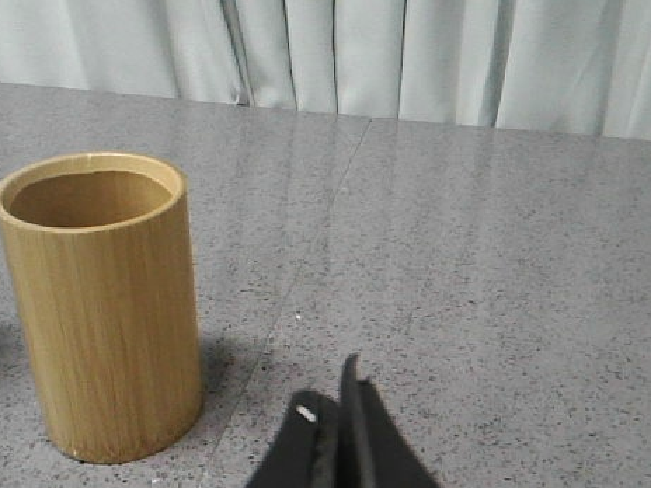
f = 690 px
The nearer to the camera, of point (512, 321) and point (603, 108), is point (512, 321).
Straight-line distance, point (512, 321) to point (56, 91): 0.643 metres.
Ranking point (348, 253) and point (292, 356) by depth, the farther comes out as point (348, 253).
